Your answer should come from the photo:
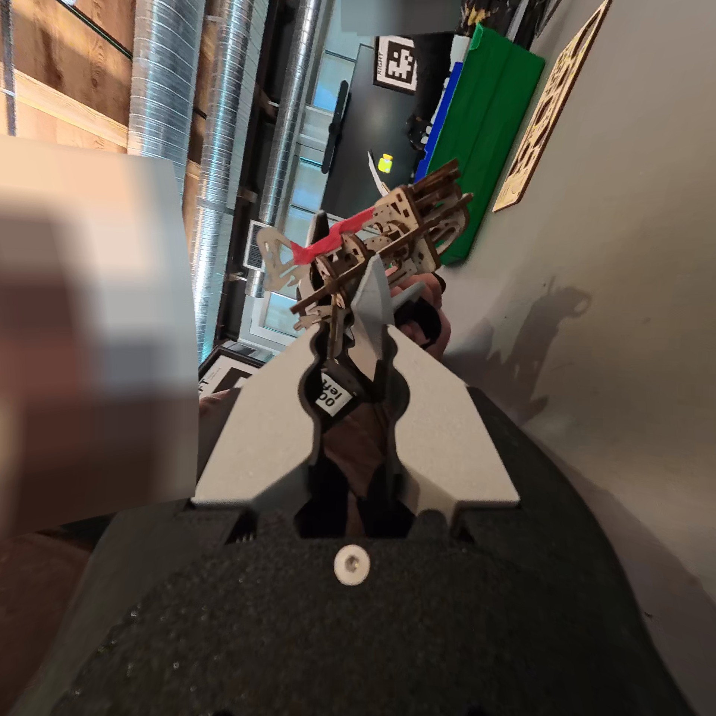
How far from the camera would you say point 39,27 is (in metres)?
2.002

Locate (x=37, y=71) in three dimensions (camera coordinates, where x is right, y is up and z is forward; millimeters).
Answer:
(-2203, 1972, 2067)

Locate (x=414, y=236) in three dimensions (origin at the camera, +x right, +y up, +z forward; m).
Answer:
(0.028, 0.060, 0.148)

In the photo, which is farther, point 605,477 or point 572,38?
point 572,38

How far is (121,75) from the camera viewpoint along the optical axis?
259.7 cm

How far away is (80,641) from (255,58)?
4335mm

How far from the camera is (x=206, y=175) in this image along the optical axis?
10.265 ft

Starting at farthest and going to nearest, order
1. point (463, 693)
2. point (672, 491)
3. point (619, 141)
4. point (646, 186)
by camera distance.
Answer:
point (619, 141) → point (646, 186) → point (672, 491) → point (463, 693)

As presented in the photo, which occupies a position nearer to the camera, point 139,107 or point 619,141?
point 619,141

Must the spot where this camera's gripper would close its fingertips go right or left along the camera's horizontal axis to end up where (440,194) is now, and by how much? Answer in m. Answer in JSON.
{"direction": "right", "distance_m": 0.042}

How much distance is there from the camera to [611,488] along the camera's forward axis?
0.112m

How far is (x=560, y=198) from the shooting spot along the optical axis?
230 millimetres

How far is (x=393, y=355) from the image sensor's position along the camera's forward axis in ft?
0.367

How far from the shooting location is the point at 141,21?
2165 mm

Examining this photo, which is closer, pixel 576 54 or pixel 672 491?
pixel 672 491

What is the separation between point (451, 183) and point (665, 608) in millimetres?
172

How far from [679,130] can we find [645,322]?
9.7 cm

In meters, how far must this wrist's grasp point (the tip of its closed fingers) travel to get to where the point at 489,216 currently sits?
0.367

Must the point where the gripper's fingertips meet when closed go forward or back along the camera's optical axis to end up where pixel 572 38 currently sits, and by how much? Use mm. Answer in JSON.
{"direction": "forward", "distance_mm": 176}

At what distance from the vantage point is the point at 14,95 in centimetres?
170.0

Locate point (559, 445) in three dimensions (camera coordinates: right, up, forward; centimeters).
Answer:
(9.7, -4.2, 14.5)

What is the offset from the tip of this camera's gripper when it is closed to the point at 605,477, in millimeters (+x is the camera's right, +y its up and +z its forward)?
(96, -61, -36)

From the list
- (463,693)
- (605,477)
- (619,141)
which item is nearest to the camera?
(463,693)

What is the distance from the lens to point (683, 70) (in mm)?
148

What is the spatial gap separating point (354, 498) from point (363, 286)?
0.293 metres

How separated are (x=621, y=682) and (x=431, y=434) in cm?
4.8

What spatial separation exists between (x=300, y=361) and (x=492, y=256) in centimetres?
31.9
